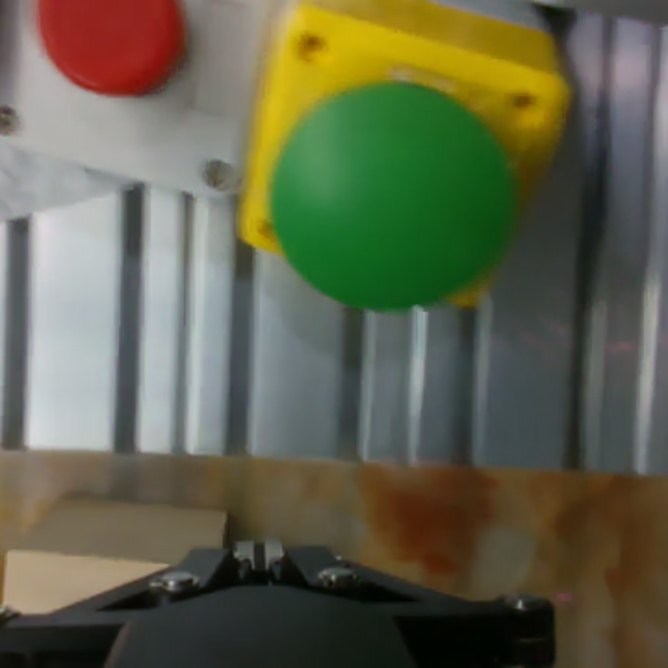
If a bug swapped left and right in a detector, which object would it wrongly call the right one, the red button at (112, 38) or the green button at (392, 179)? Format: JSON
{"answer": "the red button"}
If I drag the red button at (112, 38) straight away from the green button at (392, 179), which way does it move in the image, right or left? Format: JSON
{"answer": "left"}
